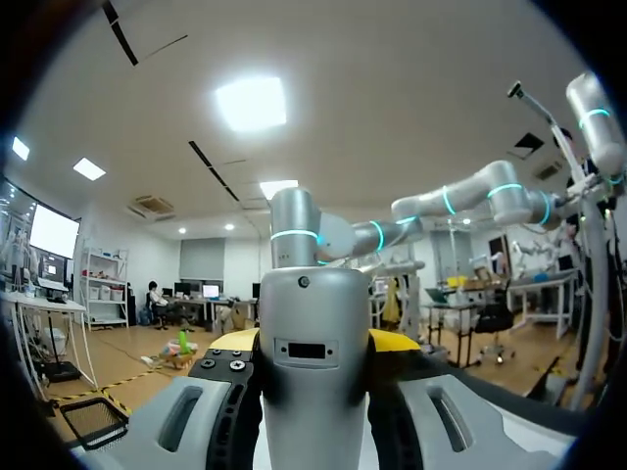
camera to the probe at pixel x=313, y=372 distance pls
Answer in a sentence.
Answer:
From the lens, the probe at pixel x=313, y=372 is about 0.07 m away.
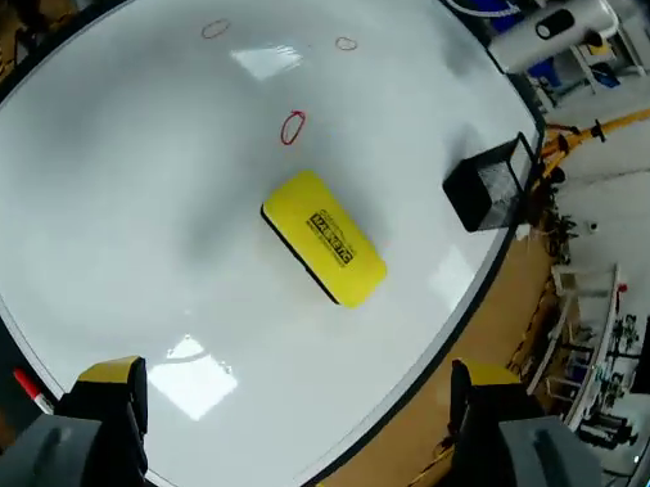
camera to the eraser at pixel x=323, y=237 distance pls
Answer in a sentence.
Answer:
From the lens, the eraser at pixel x=323, y=237 is about 0.20 m away.
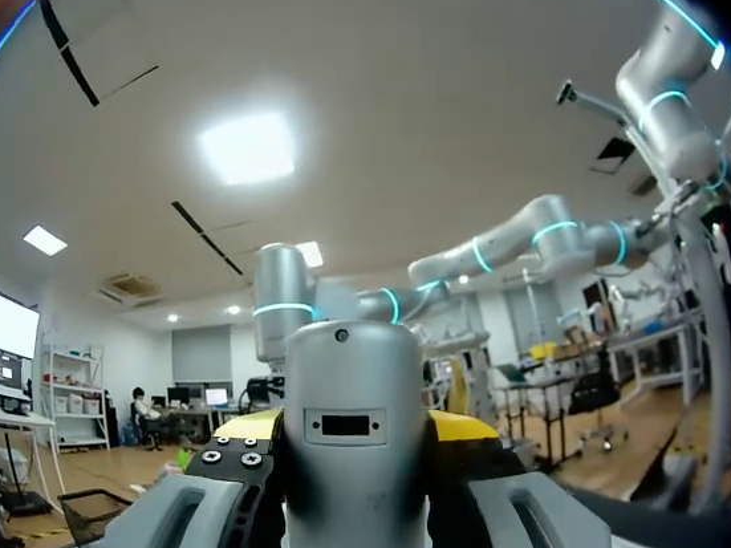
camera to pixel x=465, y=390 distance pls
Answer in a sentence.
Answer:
From the lens, pixel x=465, y=390 is about 3.99 m away.
